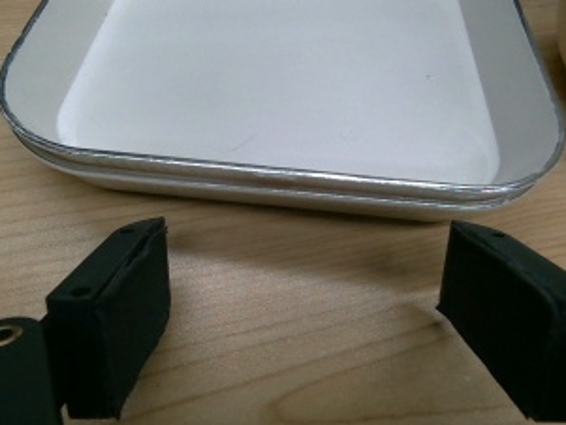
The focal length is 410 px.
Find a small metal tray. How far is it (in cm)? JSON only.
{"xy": [365, 104], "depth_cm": 13.6}
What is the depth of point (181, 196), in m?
0.121
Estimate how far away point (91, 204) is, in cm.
11.8
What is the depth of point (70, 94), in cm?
13.0
